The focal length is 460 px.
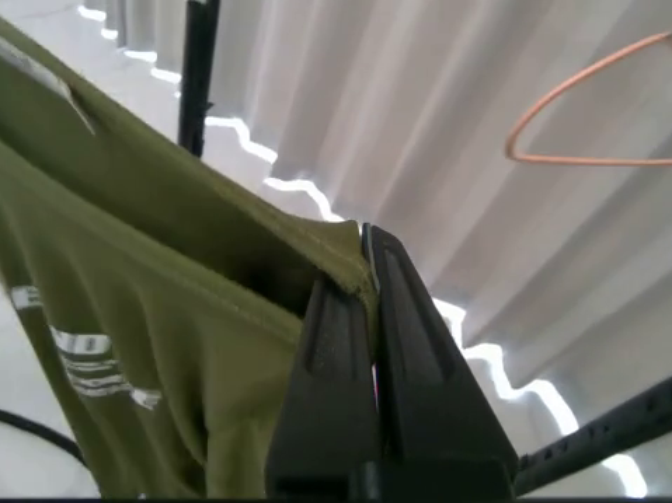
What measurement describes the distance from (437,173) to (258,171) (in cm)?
64.4

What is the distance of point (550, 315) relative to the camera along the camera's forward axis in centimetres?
115.5

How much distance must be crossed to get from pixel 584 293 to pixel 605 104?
0.43m

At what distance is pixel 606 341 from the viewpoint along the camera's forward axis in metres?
1.09

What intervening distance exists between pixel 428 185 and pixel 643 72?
21.16 inches

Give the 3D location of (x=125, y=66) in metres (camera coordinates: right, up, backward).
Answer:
(-0.825, 0.726, -1.733)

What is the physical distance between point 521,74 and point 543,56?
5.6 centimetres

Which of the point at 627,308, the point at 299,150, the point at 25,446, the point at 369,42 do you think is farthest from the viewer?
the point at 299,150

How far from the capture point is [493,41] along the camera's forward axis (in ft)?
3.28

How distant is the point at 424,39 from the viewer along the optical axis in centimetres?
109.9

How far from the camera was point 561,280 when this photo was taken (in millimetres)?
1099

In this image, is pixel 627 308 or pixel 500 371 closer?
pixel 627 308

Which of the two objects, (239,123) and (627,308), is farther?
(239,123)

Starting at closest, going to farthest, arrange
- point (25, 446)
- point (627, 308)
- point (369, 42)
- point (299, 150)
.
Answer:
point (25, 446), point (627, 308), point (369, 42), point (299, 150)

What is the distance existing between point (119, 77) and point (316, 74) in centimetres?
84.5

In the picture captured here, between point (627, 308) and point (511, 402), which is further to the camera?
point (511, 402)

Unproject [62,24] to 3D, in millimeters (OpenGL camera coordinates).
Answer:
(-1123, 934, -1798)

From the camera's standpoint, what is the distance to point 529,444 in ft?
3.88

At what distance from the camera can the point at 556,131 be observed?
0.99 meters

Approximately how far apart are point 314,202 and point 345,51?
495 mm

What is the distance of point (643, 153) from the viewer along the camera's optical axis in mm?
892

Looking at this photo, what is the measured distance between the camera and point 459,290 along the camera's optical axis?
1.32 metres

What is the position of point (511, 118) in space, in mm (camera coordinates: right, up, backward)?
(396, 302, -1030)
